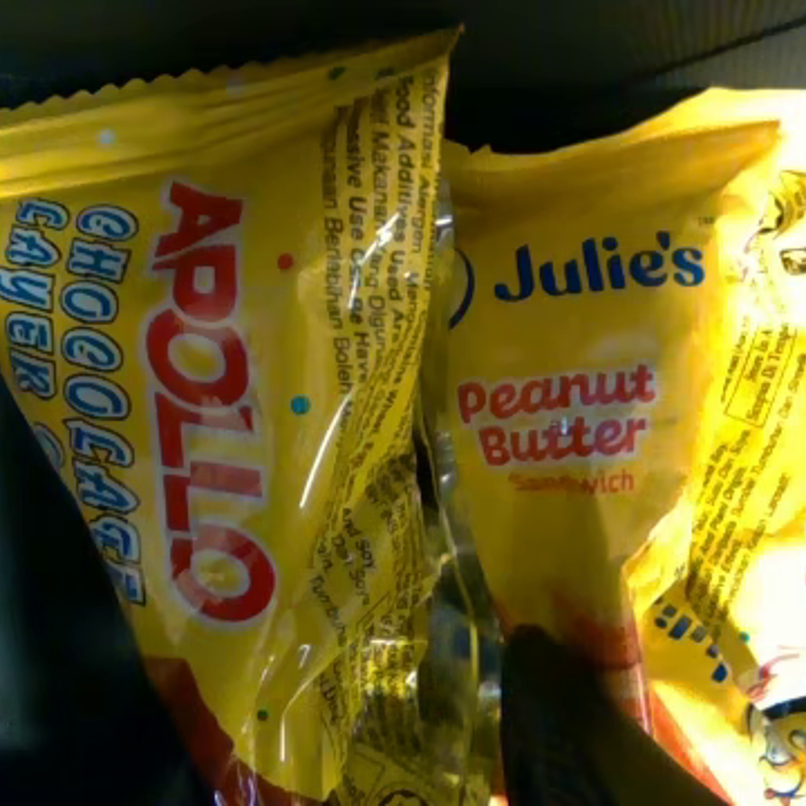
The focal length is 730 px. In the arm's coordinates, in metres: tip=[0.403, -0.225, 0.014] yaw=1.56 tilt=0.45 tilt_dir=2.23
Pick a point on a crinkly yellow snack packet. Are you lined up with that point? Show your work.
Crinkly yellow snack packet: at (739, 269)
Going straight down, the gripper lands at: (367, 661)
Offset right in the image ≈ 0.040 m
Offset up in the image ≈ 0.051 m
Image right, in the arm's axes = (cos(yaw), sin(yaw)) = (cos(1.56), sin(1.56)) = (0.011, 1.000)
Image up, in the arm's axes = (-sin(yaw), cos(yaw)) = (-1.000, 0.011)
Move = offset right × image right + offset up × image up = 0.040 × (0.011, 1.000) + 0.051 × (-1.000, 0.011) = (-0.051, 0.041) m
Goal = tip + move = (0.403, -0.225) + (-0.051, 0.041) = (0.352, -0.184) m
Distance to move = √((-0.051)² + 0.041²) = 0.065 m
Lined up (within 0.02 m)? 0.065 ≥ 0.02, so no
